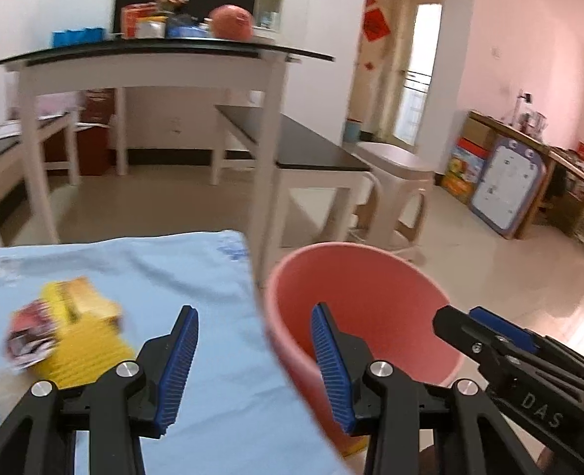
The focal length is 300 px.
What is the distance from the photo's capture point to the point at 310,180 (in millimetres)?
848

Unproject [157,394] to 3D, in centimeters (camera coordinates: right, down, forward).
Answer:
(-3.5, 4.3, 6.7)

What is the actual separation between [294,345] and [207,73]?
0.57 metres

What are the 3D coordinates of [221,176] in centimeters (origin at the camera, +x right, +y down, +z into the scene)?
(-41.4, -36.5, 174.6)

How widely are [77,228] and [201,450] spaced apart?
128.7cm

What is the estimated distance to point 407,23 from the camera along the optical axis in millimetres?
2575

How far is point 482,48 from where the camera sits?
1853mm

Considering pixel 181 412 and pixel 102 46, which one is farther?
pixel 102 46

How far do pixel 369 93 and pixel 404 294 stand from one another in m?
3.28

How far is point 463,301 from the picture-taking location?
119.8 centimetres

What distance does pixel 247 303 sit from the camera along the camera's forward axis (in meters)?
0.30

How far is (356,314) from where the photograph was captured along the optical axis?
0.41m

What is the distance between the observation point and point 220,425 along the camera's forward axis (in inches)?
7.68

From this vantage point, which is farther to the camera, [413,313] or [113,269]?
[413,313]

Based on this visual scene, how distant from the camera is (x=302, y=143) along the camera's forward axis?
1.00 m

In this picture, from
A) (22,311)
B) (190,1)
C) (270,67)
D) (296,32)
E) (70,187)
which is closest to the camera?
(22,311)

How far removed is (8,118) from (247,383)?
1.66 metres

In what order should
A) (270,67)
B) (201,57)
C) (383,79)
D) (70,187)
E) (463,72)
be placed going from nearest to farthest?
1. (201,57)
2. (270,67)
3. (70,187)
4. (463,72)
5. (383,79)

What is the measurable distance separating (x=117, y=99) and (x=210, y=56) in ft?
3.82

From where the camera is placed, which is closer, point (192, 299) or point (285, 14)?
point (192, 299)

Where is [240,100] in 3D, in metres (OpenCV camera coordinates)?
(-0.283, -0.792, 1.601)

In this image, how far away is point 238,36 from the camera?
449 mm

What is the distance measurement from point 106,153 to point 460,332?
188.2cm
